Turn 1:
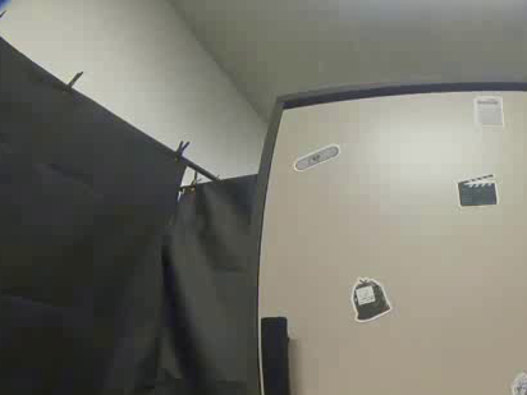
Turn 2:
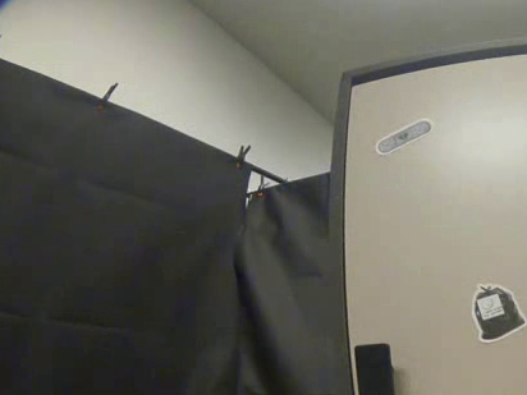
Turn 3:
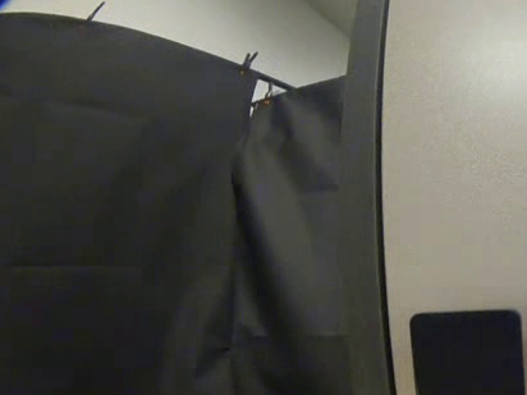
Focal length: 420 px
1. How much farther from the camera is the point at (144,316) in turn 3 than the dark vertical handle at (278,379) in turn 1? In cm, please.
56.1 cm
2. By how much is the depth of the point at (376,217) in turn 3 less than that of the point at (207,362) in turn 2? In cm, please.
103.4 cm
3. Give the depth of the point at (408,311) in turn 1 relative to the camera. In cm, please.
39.2 cm
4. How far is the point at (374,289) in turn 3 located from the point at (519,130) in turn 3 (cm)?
8.5 cm
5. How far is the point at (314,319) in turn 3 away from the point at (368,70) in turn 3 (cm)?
84.3 cm
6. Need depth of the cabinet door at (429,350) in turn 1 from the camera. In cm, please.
36.3 cm
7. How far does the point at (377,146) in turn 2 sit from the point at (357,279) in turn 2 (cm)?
15.7 cm
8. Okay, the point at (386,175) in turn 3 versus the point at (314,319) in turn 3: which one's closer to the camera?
The point at (386,175) in turn 3
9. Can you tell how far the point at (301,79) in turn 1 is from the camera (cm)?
320.5 cm
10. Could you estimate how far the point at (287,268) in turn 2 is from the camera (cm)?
135.4 cm
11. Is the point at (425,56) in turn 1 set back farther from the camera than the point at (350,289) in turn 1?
Yes
